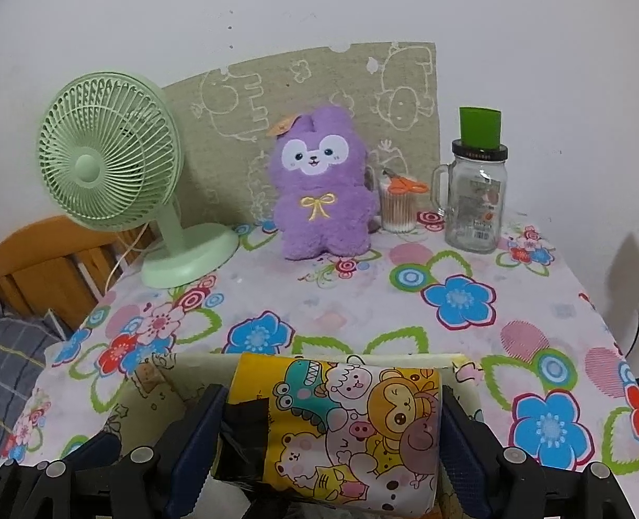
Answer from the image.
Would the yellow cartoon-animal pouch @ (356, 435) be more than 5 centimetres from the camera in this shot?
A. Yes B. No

A

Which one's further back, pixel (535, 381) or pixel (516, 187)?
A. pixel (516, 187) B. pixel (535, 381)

A

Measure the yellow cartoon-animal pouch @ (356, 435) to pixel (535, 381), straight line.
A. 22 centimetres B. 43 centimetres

A

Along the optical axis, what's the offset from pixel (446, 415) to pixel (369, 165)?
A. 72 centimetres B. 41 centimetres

B

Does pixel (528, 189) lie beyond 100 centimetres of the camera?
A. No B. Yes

A

